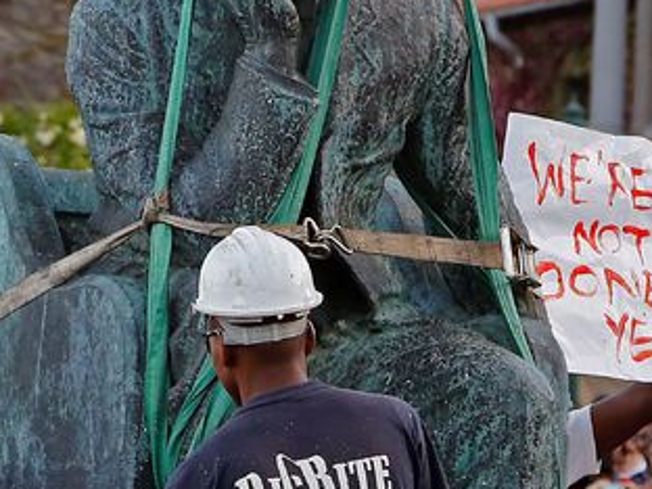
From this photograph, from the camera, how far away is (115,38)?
7.71 meters

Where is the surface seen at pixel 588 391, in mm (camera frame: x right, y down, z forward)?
(2149, 1208, 31717)

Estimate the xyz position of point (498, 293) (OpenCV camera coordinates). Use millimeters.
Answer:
(345, 98, 7757)

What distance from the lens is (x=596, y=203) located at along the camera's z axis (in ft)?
31.8

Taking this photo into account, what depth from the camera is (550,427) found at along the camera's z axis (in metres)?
7.35

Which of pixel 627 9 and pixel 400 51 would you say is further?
pixel 627 9

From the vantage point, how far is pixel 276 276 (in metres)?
6.72

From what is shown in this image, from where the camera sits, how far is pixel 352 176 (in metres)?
7.65

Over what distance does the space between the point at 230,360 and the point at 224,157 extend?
0.83 m

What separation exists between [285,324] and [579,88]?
156ft

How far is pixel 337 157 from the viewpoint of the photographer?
7.60 metres

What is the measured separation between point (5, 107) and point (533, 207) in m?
20.8

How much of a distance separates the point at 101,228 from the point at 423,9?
2.60ft

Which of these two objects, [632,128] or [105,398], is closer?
[105,398]

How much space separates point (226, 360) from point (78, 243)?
1.25 meters

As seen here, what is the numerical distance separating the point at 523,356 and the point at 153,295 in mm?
751

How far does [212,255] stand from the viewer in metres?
6.78

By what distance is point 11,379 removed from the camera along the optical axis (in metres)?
7.56

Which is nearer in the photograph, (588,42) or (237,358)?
(237,358)

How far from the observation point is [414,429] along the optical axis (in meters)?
6.77

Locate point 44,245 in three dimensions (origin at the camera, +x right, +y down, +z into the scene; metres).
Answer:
(-0.56, 0.00, 7.79)
